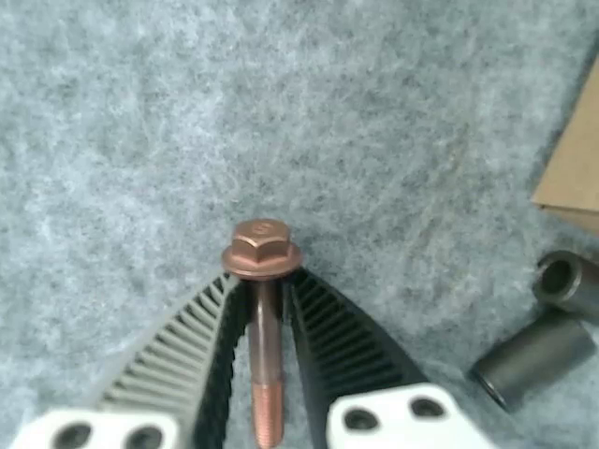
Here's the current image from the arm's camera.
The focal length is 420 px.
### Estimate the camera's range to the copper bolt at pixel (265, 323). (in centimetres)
Roughly 11.7 centimetres from the viewpoint.

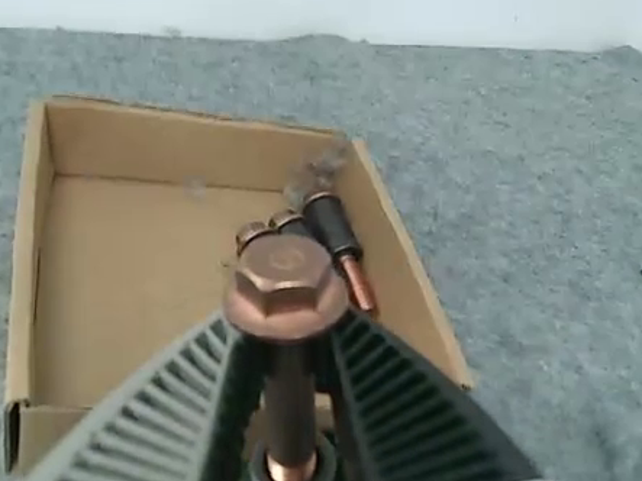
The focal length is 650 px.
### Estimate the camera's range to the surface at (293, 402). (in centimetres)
Roughly 12.9 centimetres from the viewpoint.

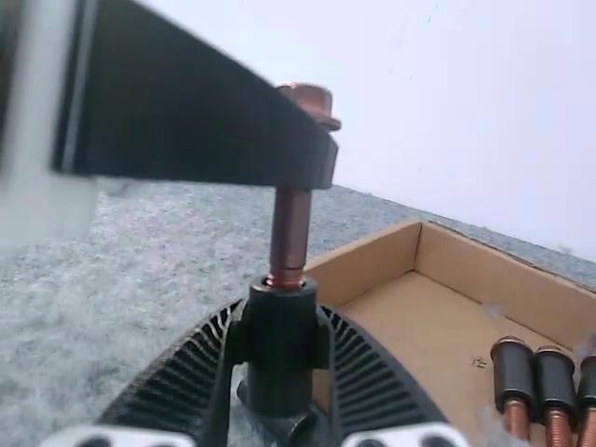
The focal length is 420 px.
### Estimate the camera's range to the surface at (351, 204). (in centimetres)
Roughly 43.2 centimetres from the viewpoint.

